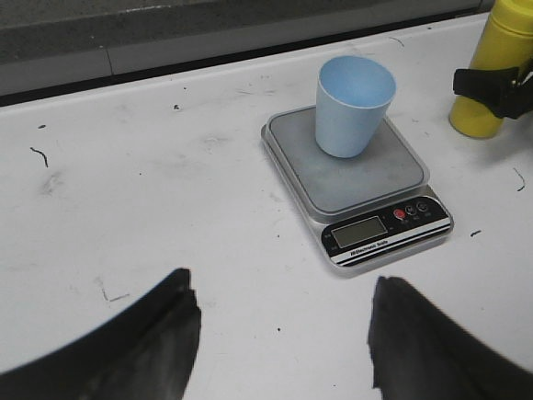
Lateral shift needed to align the end effector with the cup? In metres, please. -> right 0.07 m
The scale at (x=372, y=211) sideways from the fingers: how far? In metres, please. -> right 0.08 m
How far are the gripper fingertips from the bottle? In metres, please. -> about 0.44 m
how far till the fingertips are even with the cup
In metres, please. -> about 0.37 m
